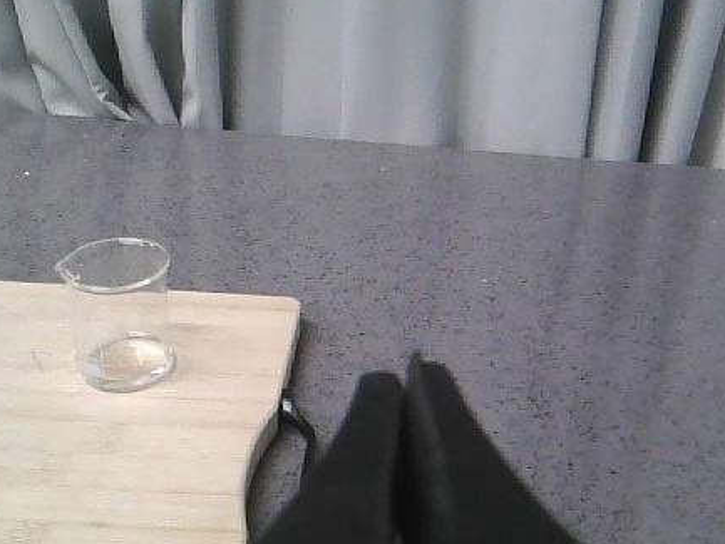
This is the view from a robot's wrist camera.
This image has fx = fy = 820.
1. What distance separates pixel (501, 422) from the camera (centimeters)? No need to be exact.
43 cm
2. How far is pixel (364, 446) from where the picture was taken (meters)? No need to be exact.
0.09 m
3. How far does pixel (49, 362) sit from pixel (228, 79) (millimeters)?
408 mm
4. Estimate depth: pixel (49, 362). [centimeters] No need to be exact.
43 cm
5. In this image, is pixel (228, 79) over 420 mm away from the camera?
yes
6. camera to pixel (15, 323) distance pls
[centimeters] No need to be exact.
46 cm
